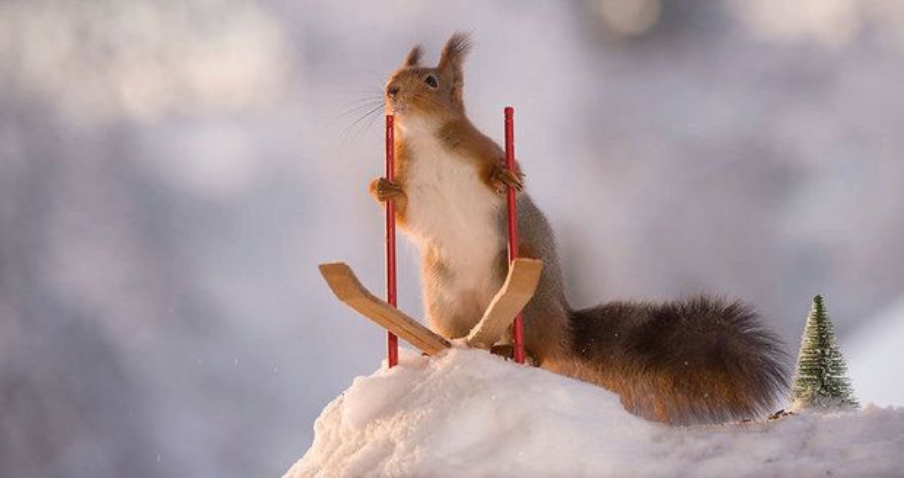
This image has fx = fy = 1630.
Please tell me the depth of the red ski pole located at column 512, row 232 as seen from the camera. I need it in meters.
Approximately 1.025 meters.
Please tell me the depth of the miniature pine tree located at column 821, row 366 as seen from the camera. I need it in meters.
Approximately 1.077 meters.
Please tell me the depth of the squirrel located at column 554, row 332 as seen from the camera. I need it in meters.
Approximately 1.071 meters.
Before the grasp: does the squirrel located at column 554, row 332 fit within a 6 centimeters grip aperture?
no
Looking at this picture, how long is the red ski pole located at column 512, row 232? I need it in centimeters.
Around 15.8 centimeters long.
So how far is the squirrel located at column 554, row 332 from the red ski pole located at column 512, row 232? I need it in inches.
Estimated: 3.4 inches.
